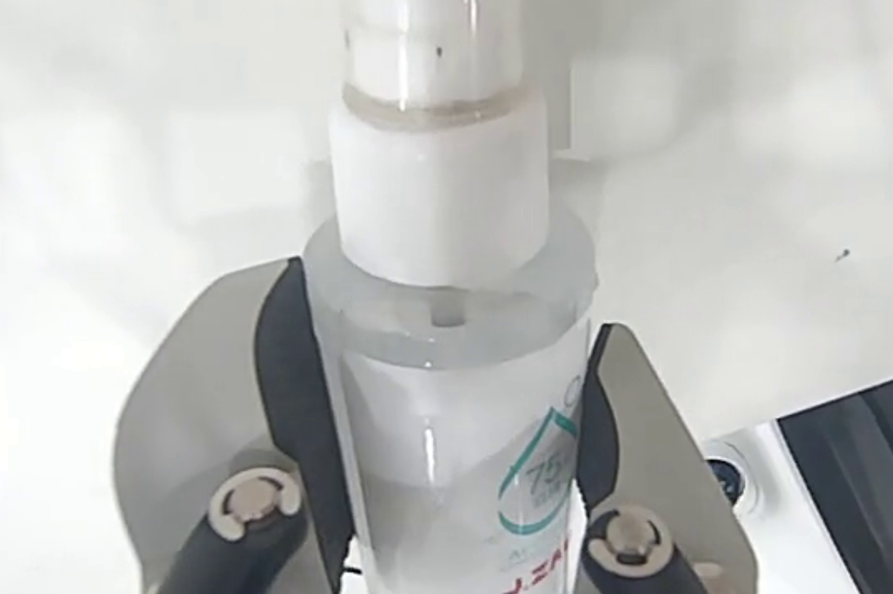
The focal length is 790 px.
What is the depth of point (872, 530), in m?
0.651
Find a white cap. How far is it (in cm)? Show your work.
Location: (439, 128)
Opposite edges: (349, 54), (520, 50)
Apparent size = √((520 − 349)² + (54 − 50)²) = 171 px
True size ≈ 1.9 cm
Depth = focal length × true size ÷ apparent size = 790 × 1.9 ÷ 171 = 8.8 cm
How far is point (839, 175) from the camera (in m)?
0.124
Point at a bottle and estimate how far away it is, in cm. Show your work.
Location: (453, 286)
Opposite edges: (308, 288), (590, 242)
Apparent size = √((590 − 308)² + (288 − 242)²) = 286 px
True size ≈ 3.8 cm
Depth = focal length × true size ÷ apparent size = 790 × 3.8 ÷ 286 = 10.5 cm
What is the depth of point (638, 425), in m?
0.112
